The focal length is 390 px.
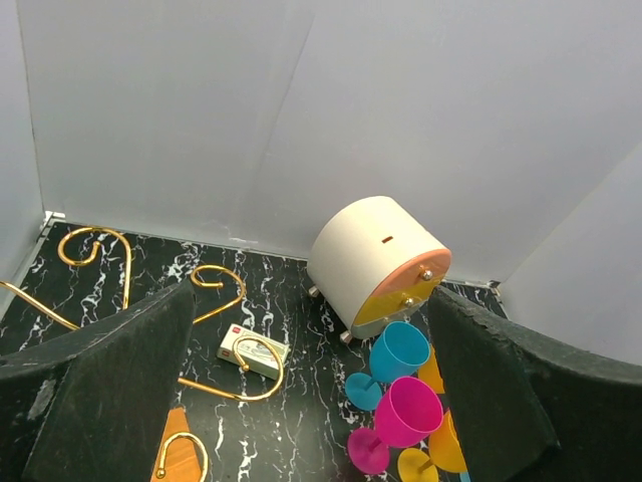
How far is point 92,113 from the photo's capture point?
26.92 inches

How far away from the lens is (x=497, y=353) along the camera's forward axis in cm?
9.2

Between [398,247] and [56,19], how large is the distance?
2.103 feet

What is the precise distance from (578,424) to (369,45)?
72.0cm

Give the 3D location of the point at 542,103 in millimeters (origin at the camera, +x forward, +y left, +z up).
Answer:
(787, -462, 283)

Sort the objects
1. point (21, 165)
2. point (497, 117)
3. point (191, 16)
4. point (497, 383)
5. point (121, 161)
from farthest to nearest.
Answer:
point (497, 117), point (121, 161), point (21, 165), point (191, 16), point (497, 383)

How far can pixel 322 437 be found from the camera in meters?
0.64

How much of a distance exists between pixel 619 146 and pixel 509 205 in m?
0.26

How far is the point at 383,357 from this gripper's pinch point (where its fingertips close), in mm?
510

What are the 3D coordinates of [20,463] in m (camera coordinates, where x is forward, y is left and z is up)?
(0.067, 0.050, -0.038)

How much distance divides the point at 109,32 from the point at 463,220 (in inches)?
32.87

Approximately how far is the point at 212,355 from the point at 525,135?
2.541 ft

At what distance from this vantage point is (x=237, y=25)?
2.060 ft

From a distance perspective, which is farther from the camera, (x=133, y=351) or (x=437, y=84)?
(x=437, y=84)

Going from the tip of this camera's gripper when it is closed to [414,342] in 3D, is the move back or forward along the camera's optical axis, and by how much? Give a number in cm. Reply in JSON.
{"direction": "forward", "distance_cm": 51.1}

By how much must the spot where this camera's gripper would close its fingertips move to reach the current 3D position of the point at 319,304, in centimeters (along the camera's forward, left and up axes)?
(70.6, -1.4, -11.3)

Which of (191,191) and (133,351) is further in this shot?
(191,191)

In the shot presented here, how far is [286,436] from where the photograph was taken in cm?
62.0

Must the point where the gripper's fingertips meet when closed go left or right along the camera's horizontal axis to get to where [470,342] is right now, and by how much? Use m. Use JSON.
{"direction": "right", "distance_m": 0.045}

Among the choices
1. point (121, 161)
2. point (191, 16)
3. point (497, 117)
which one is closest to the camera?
point (191, 16)

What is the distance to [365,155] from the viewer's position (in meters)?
0.82

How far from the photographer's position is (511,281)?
3.712 feet

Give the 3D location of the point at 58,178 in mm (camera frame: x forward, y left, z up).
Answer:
(755, 496, 127)

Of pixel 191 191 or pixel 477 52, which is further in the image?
pixel 191 191

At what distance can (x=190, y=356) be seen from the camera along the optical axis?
26.22 inches

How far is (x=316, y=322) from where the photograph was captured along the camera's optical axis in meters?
0.82

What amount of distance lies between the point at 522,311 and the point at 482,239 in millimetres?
241
